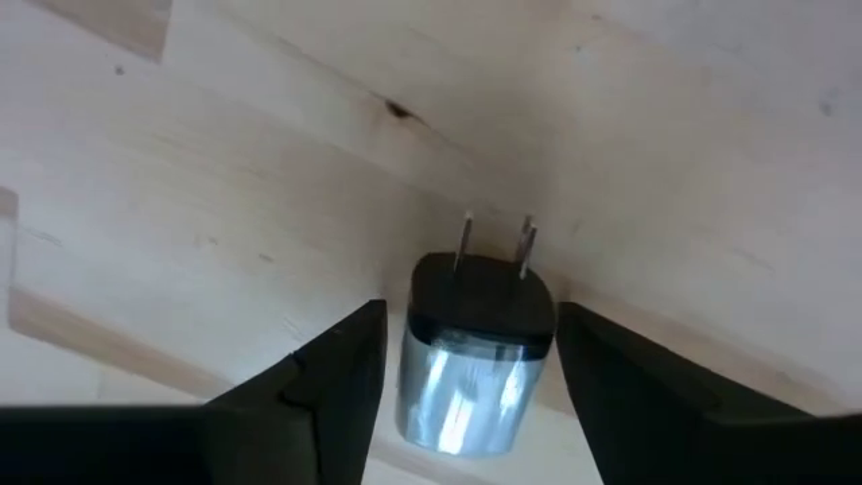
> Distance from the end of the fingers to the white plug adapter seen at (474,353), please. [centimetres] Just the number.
2.0
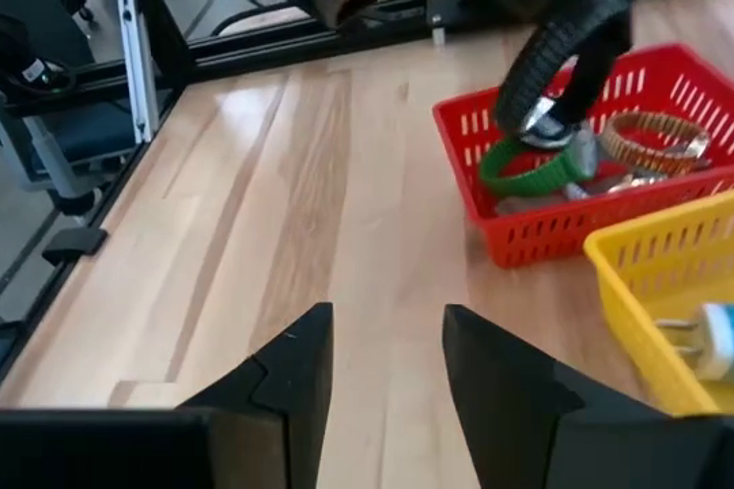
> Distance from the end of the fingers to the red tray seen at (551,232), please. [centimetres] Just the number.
15.9
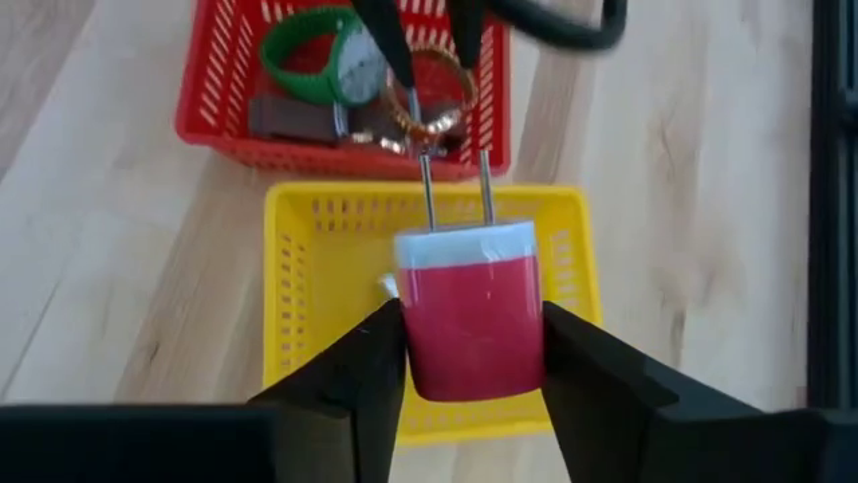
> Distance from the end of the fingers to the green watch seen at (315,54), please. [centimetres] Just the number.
21.2
